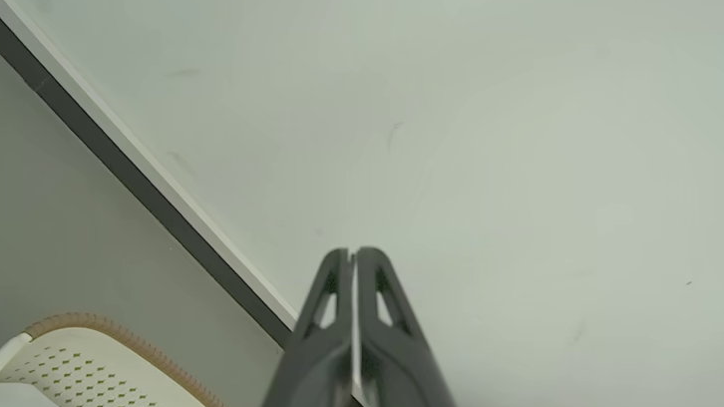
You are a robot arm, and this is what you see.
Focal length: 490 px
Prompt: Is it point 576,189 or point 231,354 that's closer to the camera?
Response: Pretty sure it's point 576,189.

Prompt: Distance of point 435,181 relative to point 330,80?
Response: Just about 18 centimeters.

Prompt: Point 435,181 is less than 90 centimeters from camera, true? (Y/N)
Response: Y

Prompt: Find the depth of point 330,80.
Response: That's 55 centimeters.

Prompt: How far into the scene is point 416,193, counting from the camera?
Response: 63 centimeters or so.

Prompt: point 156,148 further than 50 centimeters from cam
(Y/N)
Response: Y

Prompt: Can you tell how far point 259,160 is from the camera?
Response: Close to 62 centimeters.

